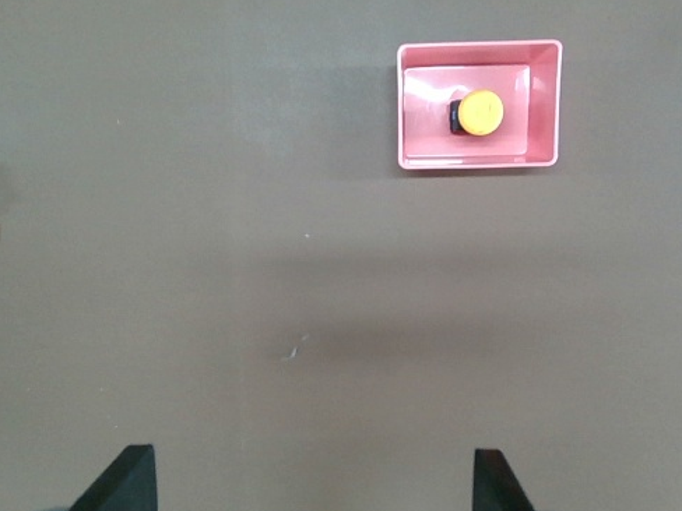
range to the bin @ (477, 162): 519 millimeters
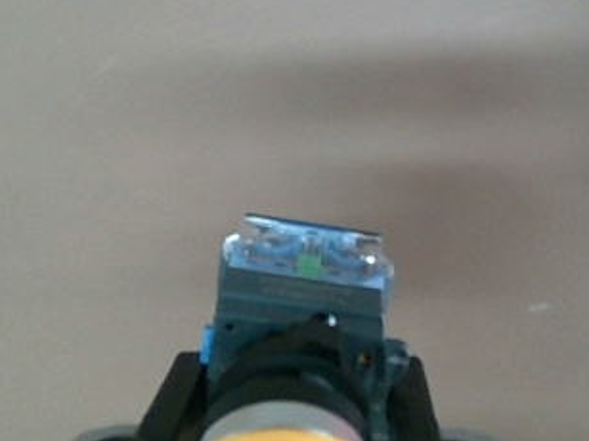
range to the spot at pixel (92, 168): 355 millimeters
